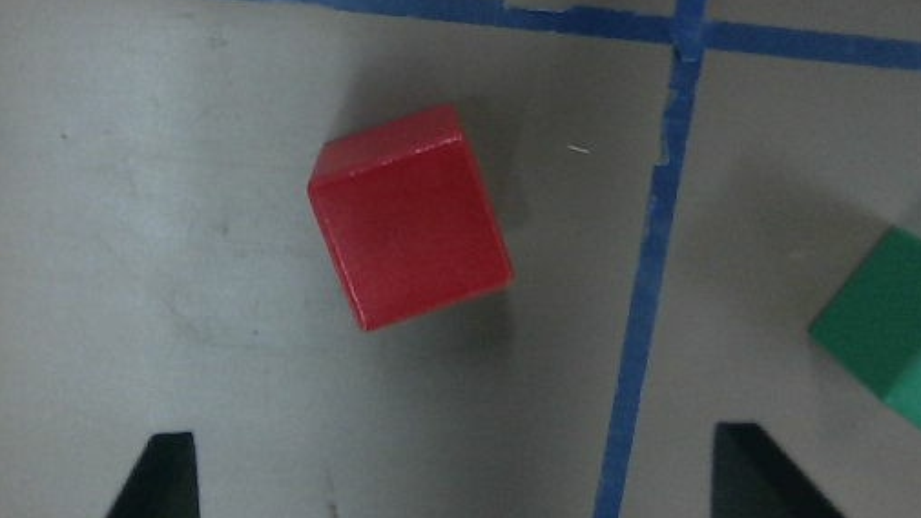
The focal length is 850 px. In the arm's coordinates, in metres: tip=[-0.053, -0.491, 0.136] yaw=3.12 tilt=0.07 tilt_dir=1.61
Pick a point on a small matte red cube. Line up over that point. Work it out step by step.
Small matte red cube: at (400, 199)
Spot straight below the gripper: (426, 290)
Error right in the picture ≈ -0.008 m
Error up in the picture ≈ 0.028 m
Picture right, in the arm's axes = (cos(yaw), sin(yaw)) = (cos(3.12), sin(3.12)) = (-1.000, 0.022)
Picture up, in the arm's axes = (-sin(yaw), cos(yaw)) = (-0.022, -1.000)
Move = error right × picture right + error up × picture up = -0.008 × (-1.000, 0.022) + 0.028 × (-0.022, -1.000) = (0.007, -0.028) m
Goal = tip + move = (-0.053, -0.491) + (0.007, -0.028) = (-0.046, -0.519) m
Distance to move = √(0.007² + (-0.028)²) = 0.029 m
Lined up before moving (within 0.02 m)? 0.029 ≥ 0.02, so no
